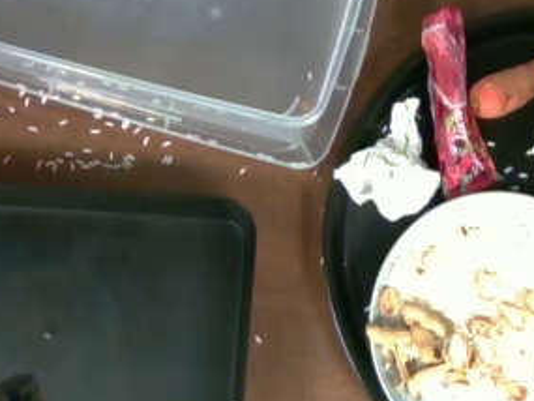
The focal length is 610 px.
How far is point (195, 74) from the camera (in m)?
0.444
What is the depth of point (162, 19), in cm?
44.8
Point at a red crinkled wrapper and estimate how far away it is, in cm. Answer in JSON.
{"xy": [465, 162], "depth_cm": 43.6}
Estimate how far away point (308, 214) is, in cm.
43.8
